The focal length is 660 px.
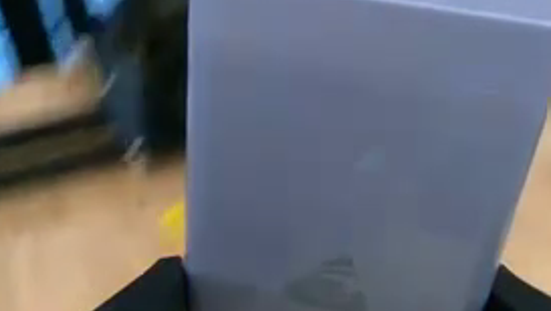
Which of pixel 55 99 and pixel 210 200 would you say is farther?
pixel 55 99

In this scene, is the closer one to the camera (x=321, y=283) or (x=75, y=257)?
(x=321, y=283)

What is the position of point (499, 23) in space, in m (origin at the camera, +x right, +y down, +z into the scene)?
(0.024, -0.014, 0.072)

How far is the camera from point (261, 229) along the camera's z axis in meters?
0.090

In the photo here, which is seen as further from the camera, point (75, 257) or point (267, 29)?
point (75, 257)

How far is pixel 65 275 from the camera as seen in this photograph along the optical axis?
48.3cm

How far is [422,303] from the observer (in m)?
0.091

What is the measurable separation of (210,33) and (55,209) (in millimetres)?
492

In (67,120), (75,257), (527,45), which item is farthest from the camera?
(67,120)

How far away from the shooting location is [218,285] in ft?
0.315

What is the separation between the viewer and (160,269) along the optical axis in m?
0.100

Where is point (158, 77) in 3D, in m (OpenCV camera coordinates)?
(-0.098, -0.065, 0.547)

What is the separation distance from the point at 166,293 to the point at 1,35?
87.7cm

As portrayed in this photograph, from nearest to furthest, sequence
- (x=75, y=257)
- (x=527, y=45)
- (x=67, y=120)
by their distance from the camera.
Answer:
(x=527, y=45), (x=75, y=257), (x=67, y=120)

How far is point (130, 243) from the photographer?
50.6 cm

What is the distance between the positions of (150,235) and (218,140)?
1.444ft

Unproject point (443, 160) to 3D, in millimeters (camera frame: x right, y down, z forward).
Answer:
(20, 1, 80)

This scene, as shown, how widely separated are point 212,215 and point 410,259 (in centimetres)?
2.8

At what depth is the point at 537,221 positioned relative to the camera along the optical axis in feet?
1.681

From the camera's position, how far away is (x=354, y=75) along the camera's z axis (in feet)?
0.256

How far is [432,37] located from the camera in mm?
74
